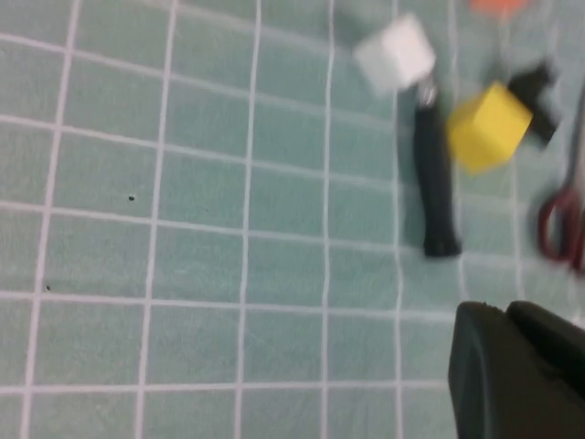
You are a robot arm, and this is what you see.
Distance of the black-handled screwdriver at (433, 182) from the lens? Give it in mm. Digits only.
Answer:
336
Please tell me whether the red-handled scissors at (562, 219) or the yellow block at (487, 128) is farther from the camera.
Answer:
red-handled scissors
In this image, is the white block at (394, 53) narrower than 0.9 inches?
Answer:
No
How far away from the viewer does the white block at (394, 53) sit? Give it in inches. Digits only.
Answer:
12.6
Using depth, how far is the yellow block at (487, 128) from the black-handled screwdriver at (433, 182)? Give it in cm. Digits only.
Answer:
5.0
